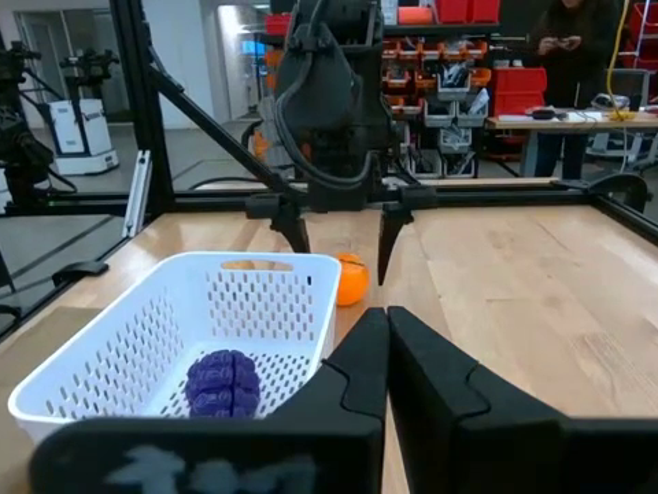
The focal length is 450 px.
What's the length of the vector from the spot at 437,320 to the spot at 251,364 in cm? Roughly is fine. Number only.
19
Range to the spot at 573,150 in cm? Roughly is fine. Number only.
242
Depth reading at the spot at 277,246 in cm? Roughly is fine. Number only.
60
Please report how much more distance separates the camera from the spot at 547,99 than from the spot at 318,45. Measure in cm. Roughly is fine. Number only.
223
